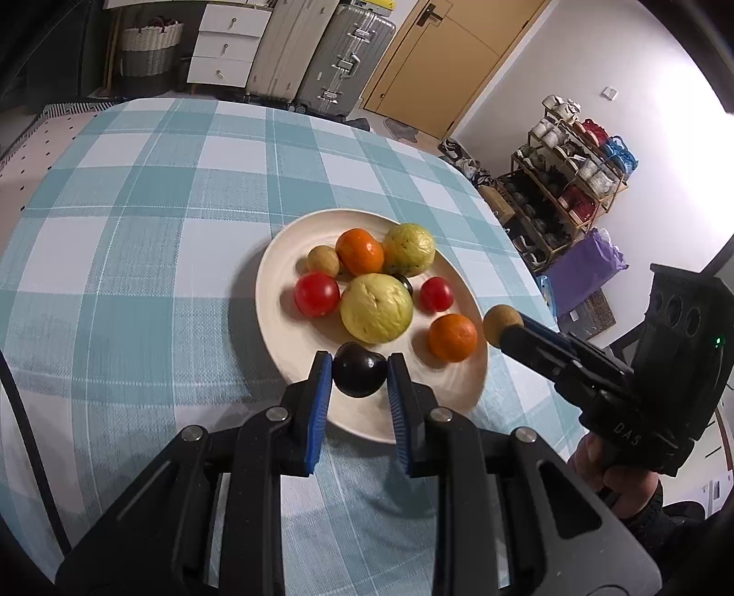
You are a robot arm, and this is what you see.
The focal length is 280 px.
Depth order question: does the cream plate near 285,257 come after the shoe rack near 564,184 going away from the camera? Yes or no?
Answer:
no
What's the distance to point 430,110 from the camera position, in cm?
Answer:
Point 430,110 sits about 225.0 centimetres away.
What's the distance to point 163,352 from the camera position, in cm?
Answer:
Point 163,352 sits about 16.0 centimetres away.
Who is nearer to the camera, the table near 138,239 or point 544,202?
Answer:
It's the table near 138,239.
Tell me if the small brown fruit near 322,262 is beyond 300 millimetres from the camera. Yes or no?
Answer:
no
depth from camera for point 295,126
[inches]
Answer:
The depth is 16.0 inches.
